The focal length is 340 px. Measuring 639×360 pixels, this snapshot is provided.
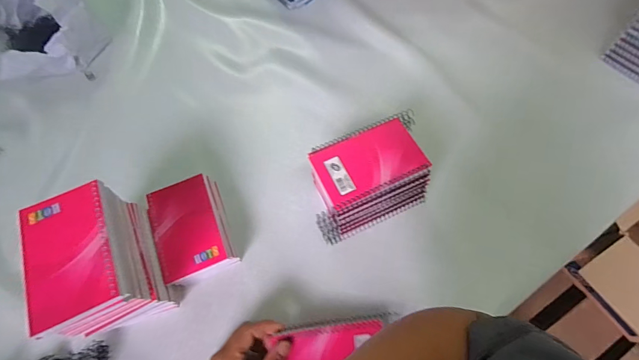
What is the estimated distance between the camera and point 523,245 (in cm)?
43.8

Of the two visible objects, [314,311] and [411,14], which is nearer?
[314,311]

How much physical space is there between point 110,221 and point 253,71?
357 millimetres

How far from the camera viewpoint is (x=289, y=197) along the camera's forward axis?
1.628ft

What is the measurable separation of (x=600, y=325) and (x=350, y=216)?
0.962 m

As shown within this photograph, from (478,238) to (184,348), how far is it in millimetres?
405

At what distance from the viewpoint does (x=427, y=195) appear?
1.577 ft

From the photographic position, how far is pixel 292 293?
1.437 ft

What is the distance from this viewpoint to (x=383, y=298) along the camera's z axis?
434 millimetres

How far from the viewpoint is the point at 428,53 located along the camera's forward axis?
0.566 metres

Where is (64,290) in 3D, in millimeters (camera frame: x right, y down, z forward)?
(-232, 101, 309)

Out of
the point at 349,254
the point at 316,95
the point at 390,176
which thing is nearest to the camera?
the point at 390,176

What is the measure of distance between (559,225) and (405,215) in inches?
7.52

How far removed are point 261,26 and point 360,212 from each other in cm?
42.8

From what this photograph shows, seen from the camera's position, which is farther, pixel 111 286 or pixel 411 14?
pixel 411 14

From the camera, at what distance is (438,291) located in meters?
0.433

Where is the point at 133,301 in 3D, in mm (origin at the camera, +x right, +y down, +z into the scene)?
(-190, 125, 347)

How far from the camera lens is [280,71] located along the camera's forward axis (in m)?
0.598

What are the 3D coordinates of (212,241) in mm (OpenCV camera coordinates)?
(-135, 78, 426)

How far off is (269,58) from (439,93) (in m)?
0.300

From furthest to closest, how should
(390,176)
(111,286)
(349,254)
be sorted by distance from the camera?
(349,254)
(390,176)
(111,286)

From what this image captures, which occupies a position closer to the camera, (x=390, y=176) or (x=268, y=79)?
(x=390, y=176)

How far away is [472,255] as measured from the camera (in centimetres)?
44.9
